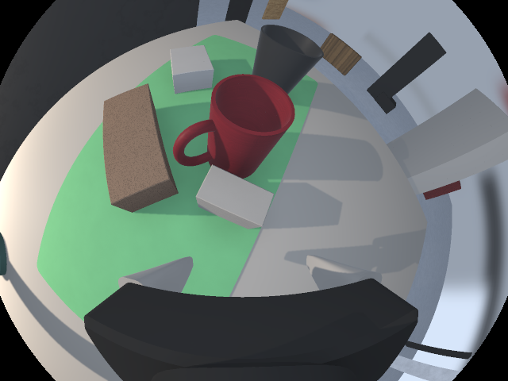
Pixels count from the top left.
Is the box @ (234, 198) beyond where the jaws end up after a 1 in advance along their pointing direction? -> no
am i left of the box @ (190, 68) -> no
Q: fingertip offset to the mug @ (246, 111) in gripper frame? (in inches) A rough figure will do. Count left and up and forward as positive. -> (0, 6, 2)
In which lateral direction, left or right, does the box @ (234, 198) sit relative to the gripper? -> left
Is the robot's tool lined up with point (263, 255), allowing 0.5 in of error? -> no
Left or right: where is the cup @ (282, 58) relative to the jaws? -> right
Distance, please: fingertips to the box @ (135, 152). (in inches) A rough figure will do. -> 6
